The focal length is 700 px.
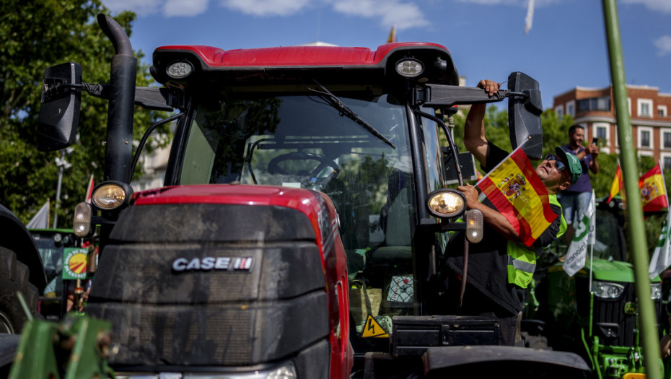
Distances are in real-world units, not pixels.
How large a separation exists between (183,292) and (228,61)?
1.96 meters

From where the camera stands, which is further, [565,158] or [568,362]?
[565,158]

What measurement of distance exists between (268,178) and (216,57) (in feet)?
2.62

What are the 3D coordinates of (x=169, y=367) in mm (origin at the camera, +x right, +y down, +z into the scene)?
(-587, 629, 2482)

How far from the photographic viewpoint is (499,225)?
413 centimetres

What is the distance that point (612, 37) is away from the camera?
2.49 metres

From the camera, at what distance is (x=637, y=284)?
7.88 feet

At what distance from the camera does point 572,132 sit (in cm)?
1059

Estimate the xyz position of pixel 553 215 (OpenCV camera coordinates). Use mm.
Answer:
(1314, 157, 4246)

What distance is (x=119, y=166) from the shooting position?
3.62 m

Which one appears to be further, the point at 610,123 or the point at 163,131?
the point at 610,123

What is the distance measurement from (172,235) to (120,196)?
2.91ft

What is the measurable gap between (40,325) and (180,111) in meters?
2.49

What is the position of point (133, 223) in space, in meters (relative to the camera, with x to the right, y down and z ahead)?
(-0.78, 0.13, 2.71)

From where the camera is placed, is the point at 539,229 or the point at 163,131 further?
the point at 163,131

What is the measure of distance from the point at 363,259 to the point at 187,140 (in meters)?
1.28

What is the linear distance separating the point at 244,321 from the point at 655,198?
9358 millimetres

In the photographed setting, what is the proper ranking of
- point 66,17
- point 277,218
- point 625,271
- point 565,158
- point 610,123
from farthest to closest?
point 610,123 → point 66,17 → point 625,271 → point 565,158 → point 277,218

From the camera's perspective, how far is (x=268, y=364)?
2.49m

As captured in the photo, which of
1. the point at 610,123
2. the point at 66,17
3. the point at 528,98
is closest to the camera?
the point at 528,98

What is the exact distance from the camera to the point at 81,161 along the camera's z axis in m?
20.9

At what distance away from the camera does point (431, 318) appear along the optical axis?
137 inches

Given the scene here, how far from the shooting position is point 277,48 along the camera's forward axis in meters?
4.29
